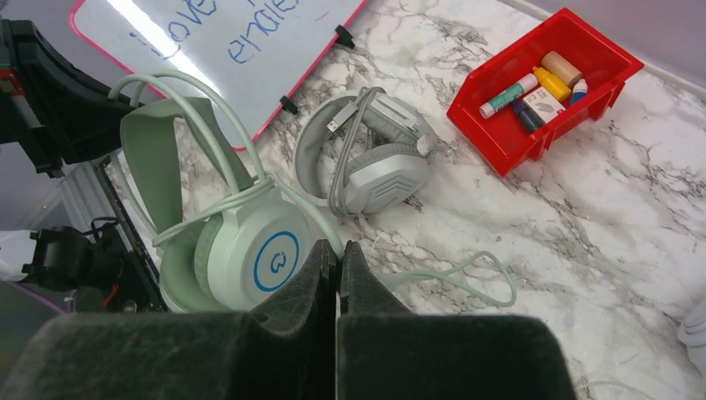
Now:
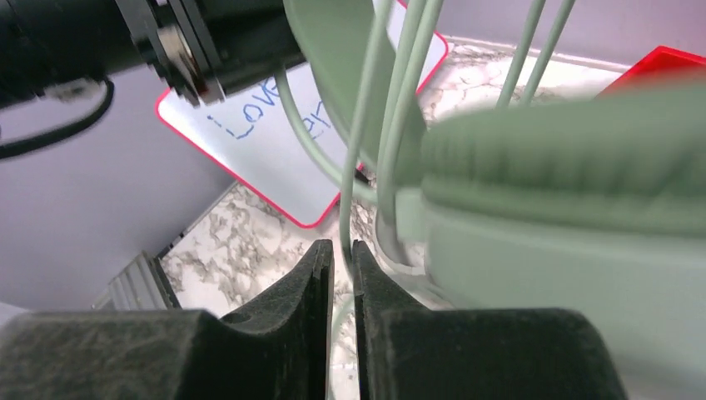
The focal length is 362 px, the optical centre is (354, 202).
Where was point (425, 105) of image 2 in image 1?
[360, 31]
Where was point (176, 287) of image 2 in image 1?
[121, 194]
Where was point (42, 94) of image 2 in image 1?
out of view
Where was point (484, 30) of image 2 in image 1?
out of view
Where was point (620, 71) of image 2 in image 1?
[541, 19]
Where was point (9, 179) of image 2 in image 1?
out of view
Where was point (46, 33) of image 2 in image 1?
out of view
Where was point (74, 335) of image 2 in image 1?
on the gripper
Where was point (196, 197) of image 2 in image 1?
hidden
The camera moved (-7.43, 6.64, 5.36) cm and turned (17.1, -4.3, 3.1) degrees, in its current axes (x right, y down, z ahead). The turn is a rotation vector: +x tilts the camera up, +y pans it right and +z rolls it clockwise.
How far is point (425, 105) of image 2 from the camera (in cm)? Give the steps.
Match in image 1: (360, 31)
Lens distortion: small
With the camera's turn undone = (360, 31) rotated by (-17.1, 4.3, -3.1) degrees = (380, 149)
Parallax in x = 380 - 425 = -45 px
Pixels from centre = 380 - 354 = 26 px
Depth = (focal length · move right - pixels from centre · move ahead) / parallax = (362 · (-7.43) - 26 · 5.36) / (-45) = (-2689.66 - 139.36) / (-45) = -2829.02 / (-45) = 62.9 cm
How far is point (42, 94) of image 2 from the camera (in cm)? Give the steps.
Match in image 1: out of view, so can't triangulate
Depth by eye ≈ 15.4 cm
